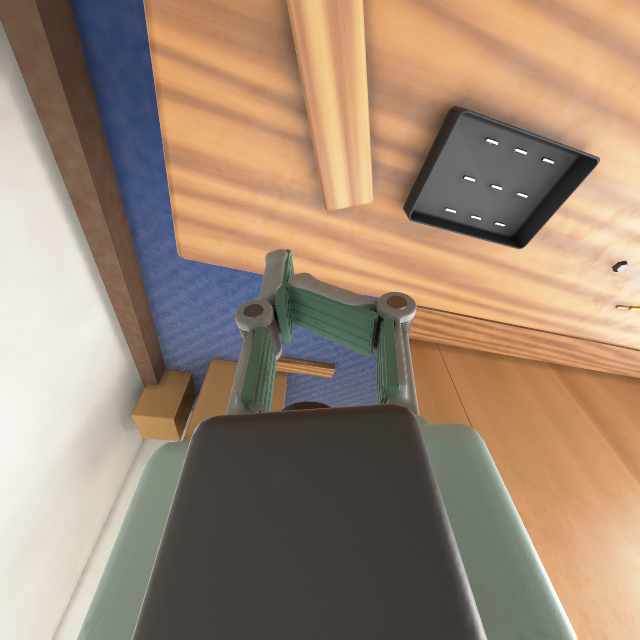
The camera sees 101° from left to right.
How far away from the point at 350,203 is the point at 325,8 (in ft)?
0.600

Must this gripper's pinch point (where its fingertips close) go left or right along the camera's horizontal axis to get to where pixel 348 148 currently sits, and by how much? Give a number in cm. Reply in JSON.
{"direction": "right", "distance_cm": 3.9}

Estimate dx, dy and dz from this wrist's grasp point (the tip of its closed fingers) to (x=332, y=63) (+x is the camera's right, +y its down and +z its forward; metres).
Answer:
(0.017, -0.246, 0.138)

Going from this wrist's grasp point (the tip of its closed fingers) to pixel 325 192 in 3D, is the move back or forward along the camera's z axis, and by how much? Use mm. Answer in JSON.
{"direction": "forward", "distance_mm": 227}

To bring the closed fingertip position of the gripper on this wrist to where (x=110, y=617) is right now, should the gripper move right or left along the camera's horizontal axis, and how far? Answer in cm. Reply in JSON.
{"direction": "left", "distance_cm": 2.6}

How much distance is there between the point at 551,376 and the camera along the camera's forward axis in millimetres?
1614

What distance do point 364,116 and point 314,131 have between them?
59 mm

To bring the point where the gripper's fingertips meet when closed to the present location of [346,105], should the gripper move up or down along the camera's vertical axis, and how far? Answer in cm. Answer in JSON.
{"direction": "up", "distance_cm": 22.2}

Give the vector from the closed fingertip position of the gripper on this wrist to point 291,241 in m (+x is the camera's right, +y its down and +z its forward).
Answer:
(-0.043, -0.111, 0.302)

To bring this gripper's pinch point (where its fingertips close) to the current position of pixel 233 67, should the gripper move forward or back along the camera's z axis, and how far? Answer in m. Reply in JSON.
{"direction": "forward", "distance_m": 0.155}

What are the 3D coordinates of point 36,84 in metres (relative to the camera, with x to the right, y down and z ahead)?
(-0.733, -0.609, 0.683)

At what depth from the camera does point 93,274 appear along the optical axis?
1.148 metres

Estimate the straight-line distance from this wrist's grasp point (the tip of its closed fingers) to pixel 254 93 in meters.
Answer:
0.306

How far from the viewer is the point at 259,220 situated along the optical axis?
41.1 centimetres

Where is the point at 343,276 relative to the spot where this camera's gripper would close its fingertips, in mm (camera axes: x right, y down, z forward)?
(48, -62, 352)

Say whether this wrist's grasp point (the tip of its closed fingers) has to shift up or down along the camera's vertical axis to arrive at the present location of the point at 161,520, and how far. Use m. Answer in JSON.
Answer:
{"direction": "down", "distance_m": 0.053}

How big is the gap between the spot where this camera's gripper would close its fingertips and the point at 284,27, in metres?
0.312

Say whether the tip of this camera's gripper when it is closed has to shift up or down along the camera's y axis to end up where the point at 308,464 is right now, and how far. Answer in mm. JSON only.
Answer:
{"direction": "down", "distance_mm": 36}

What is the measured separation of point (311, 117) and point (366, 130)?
0.066 m

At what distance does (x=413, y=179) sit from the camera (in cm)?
37.2
